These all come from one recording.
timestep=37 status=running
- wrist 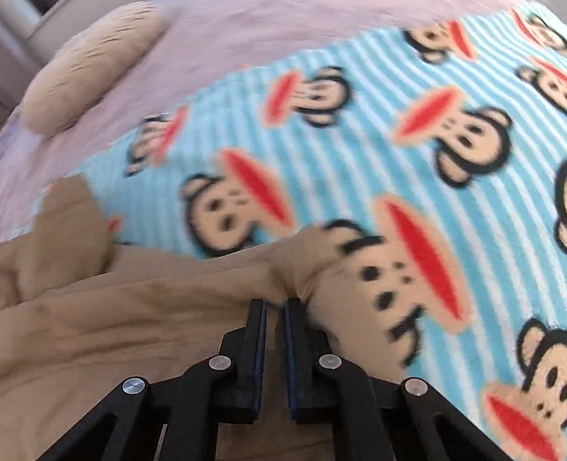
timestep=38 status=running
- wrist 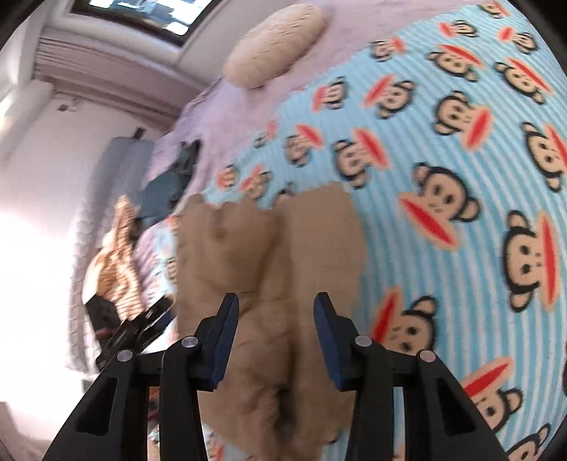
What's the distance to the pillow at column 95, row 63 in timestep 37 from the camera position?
33 centimeters
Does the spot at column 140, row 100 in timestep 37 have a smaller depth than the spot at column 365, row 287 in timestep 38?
No
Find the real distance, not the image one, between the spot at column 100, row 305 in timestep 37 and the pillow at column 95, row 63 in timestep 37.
45 centimeters
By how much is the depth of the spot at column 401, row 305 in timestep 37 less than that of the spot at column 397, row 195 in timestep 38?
7 centimeters
